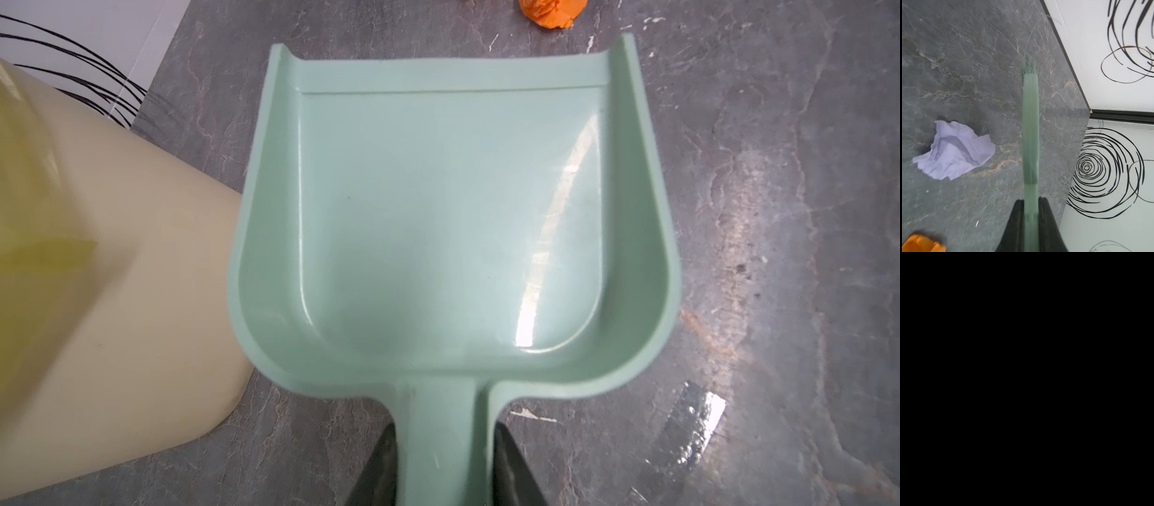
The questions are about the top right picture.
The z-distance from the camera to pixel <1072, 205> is 519 mm.
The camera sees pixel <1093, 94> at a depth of 515 mm.
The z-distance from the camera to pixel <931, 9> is 151 mm.
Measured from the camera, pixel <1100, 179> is 502 mm away.
